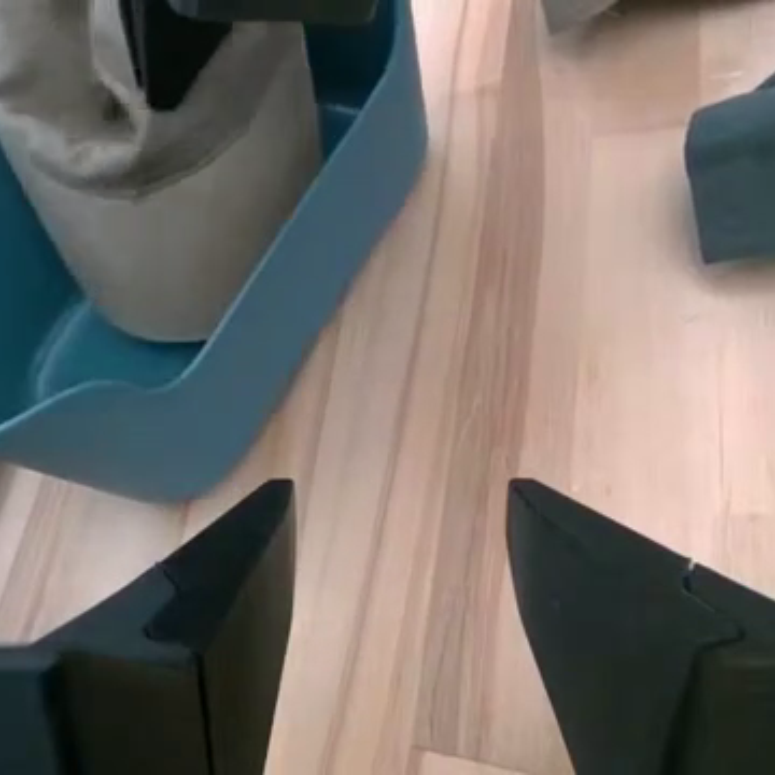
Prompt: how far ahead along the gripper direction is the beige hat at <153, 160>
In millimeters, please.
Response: 185 millimeters.

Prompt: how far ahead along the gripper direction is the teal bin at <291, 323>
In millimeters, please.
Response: 186 millimeters.

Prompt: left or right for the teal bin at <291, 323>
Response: Left.

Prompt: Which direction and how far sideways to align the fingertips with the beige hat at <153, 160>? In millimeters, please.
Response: Left 83 millimeters.

